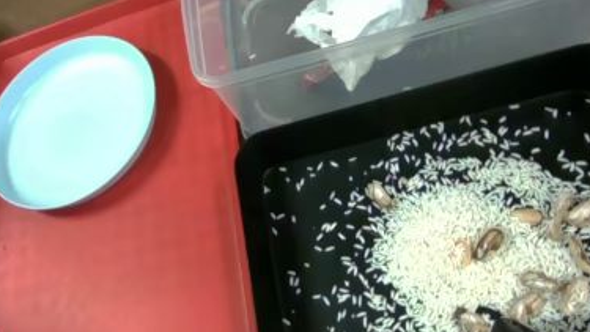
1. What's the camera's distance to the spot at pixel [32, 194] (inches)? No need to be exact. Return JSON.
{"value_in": 17}
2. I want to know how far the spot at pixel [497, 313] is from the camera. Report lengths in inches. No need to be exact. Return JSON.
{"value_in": 13}
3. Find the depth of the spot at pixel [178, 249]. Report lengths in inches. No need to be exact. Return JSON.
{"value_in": 16}
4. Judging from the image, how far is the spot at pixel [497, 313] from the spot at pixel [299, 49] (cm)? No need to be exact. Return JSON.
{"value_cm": 26}
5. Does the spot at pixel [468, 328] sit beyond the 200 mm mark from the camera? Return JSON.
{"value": true}
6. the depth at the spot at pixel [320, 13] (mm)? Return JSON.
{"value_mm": 425}
